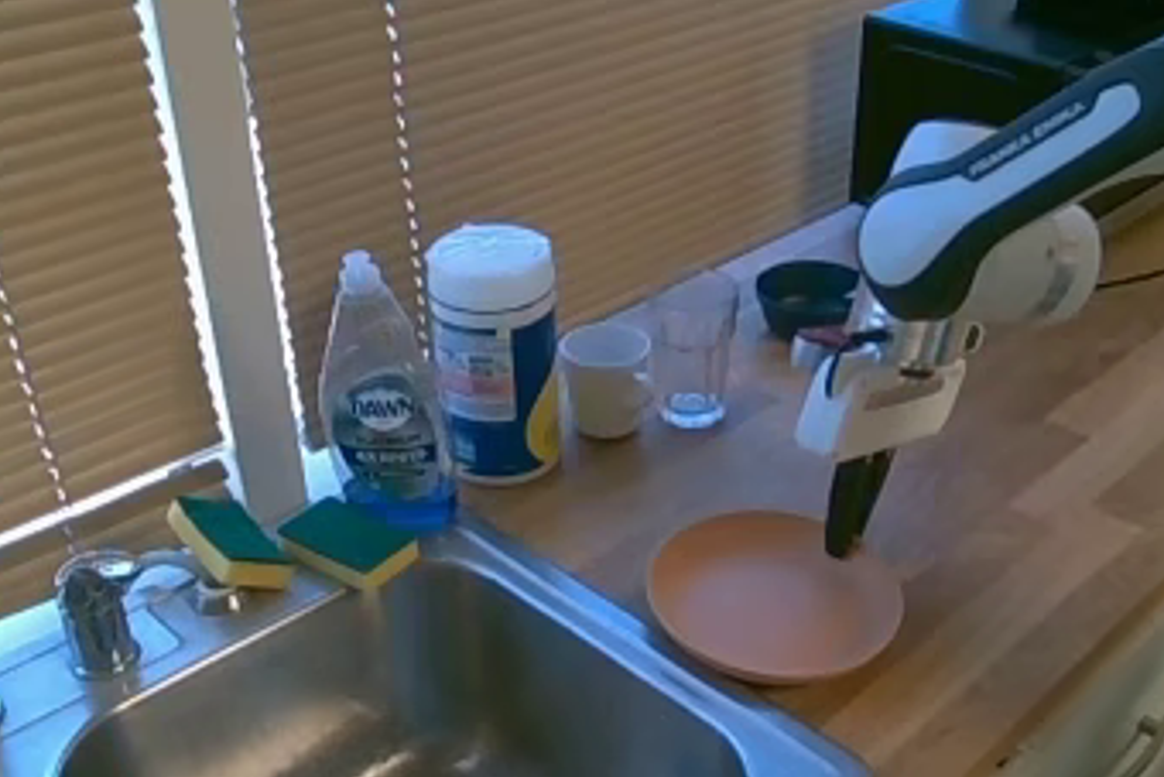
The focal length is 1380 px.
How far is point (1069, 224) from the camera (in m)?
0.925
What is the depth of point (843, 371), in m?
0.990
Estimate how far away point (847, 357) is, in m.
0.991
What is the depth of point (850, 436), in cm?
100.8
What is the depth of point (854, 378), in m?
0.986
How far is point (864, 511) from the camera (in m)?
1.101
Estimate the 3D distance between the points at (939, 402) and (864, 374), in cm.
15.5
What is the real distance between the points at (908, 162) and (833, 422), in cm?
19.7
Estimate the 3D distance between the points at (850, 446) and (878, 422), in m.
0.038
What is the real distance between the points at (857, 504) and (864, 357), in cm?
13.5
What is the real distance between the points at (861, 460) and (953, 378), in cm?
12.4
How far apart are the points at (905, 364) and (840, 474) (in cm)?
10.4
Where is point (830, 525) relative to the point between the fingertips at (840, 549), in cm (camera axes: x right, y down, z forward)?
-1.1, -2.1, -1.5
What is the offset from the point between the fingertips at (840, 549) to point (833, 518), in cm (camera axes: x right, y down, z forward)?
-0.9, -2.7, -1.9
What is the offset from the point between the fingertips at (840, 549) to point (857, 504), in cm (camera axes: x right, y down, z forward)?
0.8, -3.9, -3.2
